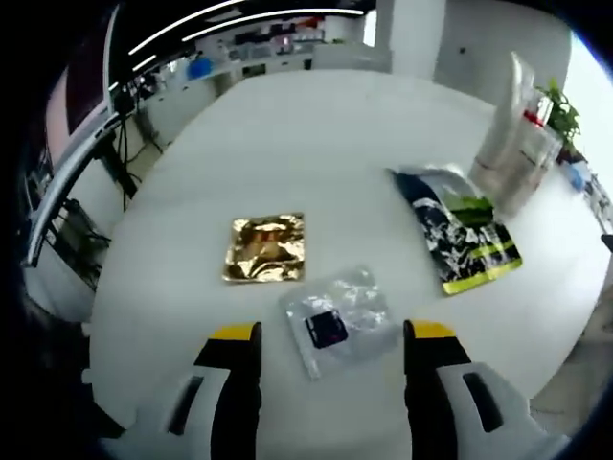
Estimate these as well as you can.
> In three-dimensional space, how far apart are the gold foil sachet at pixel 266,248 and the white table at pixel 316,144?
6.4 inches
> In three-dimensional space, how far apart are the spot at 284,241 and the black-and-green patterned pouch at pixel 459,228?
6.3 inches
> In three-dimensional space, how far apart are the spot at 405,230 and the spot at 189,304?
7.4 inches
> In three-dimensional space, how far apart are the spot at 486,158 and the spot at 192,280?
13.0 inches
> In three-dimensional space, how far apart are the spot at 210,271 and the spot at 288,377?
3.9 inches
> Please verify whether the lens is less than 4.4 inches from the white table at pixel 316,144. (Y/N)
N
